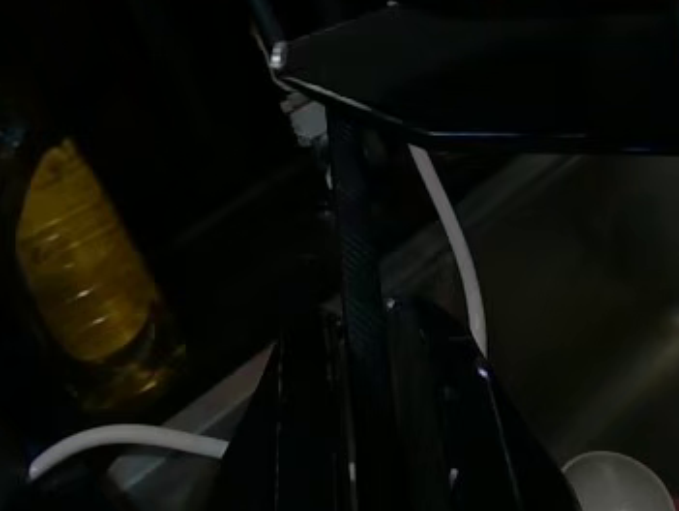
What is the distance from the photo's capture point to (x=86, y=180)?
0.478m

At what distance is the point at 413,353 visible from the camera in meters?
0.088

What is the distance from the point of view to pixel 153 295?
506mm

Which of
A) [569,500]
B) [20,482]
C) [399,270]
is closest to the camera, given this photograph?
[569,500]

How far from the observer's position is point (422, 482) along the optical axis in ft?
0.240

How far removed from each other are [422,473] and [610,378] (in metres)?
0.571

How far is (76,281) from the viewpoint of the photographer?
1.580 ft

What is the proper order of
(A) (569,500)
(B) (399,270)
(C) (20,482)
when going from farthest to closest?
(B) (399,270), (C) (20,482), (A) (569,500)

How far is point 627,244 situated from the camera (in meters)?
0.615

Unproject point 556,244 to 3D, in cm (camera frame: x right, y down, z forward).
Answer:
(16.0, -0.9, 59.4)

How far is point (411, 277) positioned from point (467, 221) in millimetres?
60

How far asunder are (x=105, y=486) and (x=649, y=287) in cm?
42.8

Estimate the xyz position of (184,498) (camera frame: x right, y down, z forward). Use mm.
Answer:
(-87, 135, 440)

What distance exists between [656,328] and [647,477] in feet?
0.532

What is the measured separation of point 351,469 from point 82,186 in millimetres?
437

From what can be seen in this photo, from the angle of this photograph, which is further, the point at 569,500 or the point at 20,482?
the point at 20,482

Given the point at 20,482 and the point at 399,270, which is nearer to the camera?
the point at 20,482

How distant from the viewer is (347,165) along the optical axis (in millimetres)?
94

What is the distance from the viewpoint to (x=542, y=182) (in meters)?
0.588

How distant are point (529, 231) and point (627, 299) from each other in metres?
0.106

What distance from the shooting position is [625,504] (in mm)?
502

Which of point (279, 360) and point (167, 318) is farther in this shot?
point (167, 318)

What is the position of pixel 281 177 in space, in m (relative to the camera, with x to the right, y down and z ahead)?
(-0.045, -0.062, 0.608)
